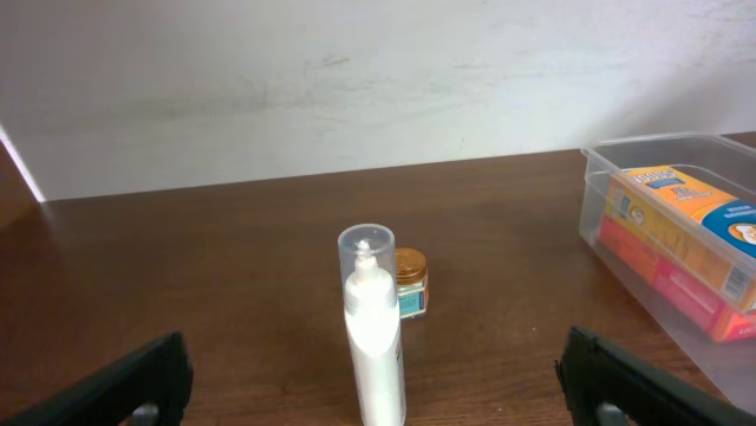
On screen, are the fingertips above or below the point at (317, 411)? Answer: above
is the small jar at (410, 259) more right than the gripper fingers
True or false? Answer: true
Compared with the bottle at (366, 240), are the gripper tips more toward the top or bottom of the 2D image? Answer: bottom
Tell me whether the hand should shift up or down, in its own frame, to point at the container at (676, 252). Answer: down
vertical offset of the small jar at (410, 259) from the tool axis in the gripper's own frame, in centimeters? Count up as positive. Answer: -10.1
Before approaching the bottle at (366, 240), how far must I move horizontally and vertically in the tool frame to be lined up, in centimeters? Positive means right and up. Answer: -0.5, -2.4
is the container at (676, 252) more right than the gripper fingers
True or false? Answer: true
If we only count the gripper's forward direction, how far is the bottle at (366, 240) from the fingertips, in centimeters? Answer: 9.5
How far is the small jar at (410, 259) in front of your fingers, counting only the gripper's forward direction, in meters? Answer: 0.198
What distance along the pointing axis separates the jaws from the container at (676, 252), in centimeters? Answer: 17.0
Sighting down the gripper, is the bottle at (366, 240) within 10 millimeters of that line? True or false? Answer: false
